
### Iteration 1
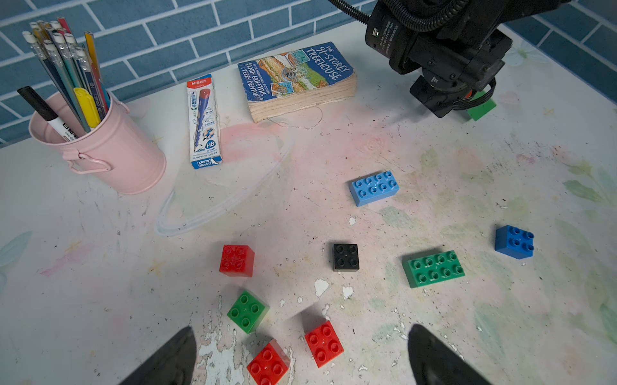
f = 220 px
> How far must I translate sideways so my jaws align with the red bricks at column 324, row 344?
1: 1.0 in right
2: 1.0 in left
1: 1.0 in right
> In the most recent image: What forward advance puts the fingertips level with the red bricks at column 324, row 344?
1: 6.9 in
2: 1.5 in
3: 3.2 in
3: 3.2 in

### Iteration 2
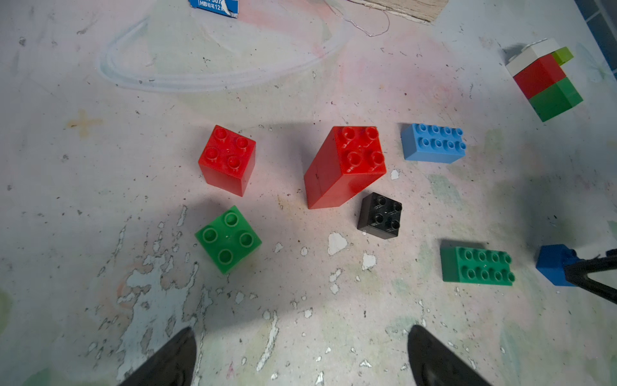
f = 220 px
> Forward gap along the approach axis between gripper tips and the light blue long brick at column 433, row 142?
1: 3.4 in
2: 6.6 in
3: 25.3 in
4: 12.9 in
2: 6.6 in

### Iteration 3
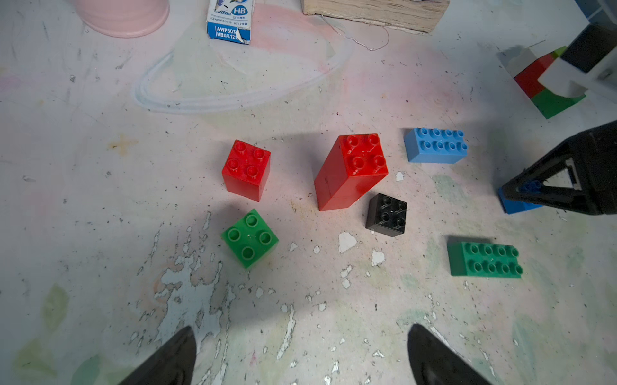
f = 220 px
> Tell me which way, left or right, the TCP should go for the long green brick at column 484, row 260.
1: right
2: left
1: right

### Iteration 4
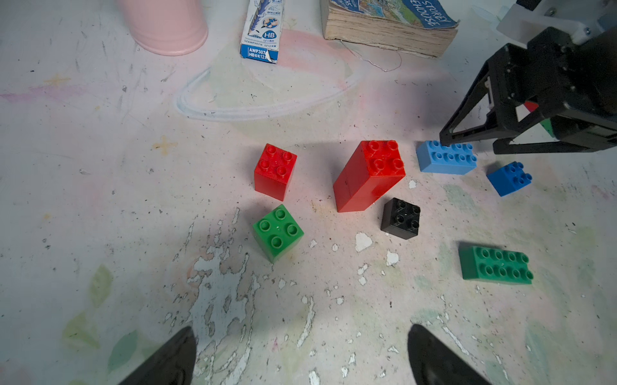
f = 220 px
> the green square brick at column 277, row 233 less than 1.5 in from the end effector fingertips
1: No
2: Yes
1: No
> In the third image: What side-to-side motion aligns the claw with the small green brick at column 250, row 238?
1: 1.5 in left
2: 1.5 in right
1: 1.5 in left
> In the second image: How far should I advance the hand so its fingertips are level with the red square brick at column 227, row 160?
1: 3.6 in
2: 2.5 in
1: 3.6 in

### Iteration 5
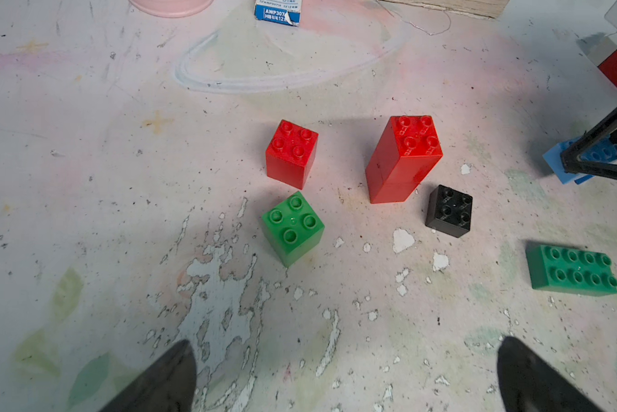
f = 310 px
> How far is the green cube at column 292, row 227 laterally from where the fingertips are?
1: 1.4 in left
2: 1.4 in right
1: 1.4 in left
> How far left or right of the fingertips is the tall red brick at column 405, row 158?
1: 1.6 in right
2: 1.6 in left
1: 1.6 in right
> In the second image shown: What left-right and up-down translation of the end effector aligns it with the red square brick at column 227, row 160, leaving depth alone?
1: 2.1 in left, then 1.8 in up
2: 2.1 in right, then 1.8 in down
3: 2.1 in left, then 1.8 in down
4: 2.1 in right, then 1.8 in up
1: 2.1 in left, then 1.8 in up
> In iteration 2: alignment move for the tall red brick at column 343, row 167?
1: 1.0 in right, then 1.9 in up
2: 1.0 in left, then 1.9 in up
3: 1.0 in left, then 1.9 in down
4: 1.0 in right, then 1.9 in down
1: 1.0 in right, then 1.9 in up
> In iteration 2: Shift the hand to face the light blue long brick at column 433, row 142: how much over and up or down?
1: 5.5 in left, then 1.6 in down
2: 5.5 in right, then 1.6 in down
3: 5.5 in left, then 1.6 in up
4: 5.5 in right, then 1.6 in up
4: 5.5 in right, then 1.6 in up
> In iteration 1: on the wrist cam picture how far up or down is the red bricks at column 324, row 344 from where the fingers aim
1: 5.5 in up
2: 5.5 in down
2: 5.5 in down
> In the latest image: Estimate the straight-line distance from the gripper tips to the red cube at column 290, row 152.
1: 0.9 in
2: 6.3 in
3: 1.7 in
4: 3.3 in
2: 6.3 in
